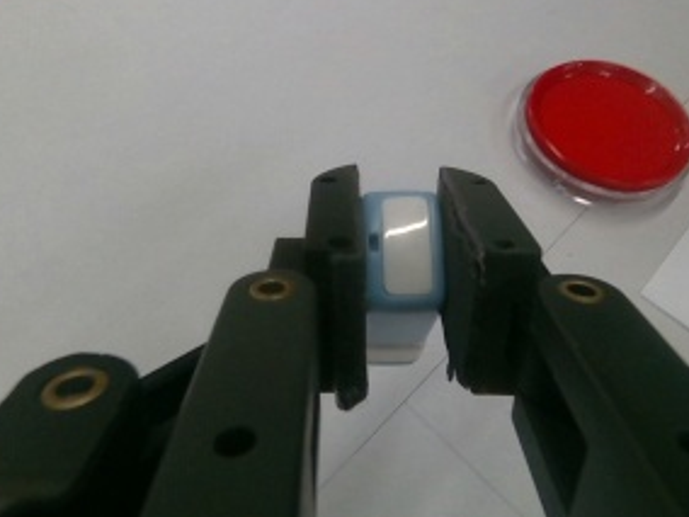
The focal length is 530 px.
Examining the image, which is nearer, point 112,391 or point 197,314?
point 112,391

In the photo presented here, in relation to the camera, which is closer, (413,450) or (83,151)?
(413,450)

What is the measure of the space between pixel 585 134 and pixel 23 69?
0.259 m

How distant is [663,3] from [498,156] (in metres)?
0.162

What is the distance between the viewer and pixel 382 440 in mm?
176

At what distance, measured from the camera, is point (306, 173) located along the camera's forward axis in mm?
228

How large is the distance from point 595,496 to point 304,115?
0.211 metres

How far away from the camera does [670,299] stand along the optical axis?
20.4 cm

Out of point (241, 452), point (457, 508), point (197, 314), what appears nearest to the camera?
point (241, 452)

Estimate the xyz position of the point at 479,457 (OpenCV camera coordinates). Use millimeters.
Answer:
(45, 67, 175)

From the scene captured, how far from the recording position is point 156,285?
201 millimetres

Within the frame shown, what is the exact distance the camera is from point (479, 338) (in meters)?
0.089

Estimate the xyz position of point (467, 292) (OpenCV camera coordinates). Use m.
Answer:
(0.021, 0.006, 0.090)

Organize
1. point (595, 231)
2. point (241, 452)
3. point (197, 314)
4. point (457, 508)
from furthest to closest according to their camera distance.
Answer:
1. point (595, 231)
2. point (197, 314)
3. point (457, 508)
4. point (241, 452)

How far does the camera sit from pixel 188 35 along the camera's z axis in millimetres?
264

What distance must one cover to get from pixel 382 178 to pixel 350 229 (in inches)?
5.45

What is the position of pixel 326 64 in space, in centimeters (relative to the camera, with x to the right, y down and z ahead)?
(-0.9, -9.5, 25.9)

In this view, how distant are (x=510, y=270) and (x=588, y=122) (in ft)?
0.593

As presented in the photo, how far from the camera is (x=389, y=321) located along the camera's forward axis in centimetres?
10.7

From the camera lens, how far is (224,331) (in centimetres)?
7.1

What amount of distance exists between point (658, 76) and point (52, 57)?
301 millimetres

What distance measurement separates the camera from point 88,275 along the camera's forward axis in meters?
0.202
